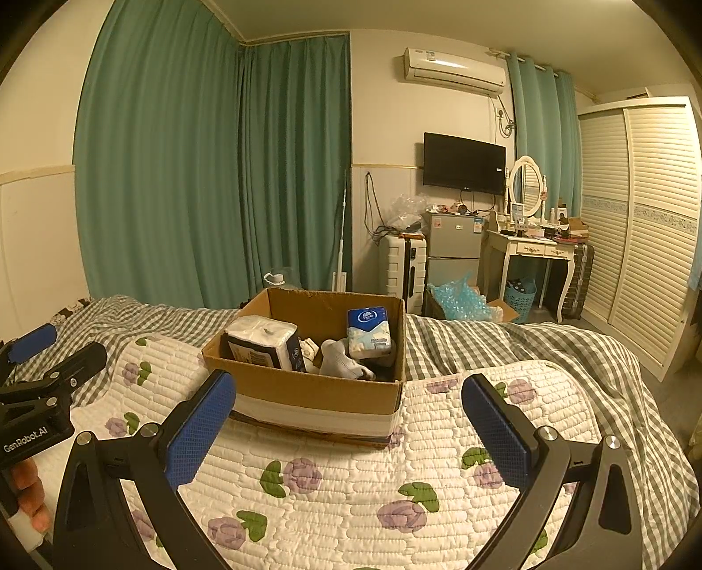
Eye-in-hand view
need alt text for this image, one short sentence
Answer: A gripper faces an open cardboard box of packaged items on a bed in a bedroom with green curtains.
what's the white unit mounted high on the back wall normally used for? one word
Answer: Cooling
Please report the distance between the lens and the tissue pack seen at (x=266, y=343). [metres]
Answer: 0.27 m
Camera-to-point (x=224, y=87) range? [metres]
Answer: 1.50 m
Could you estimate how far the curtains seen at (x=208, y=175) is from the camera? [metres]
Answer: 1.52 m
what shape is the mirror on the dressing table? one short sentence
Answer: The mirror is oval.
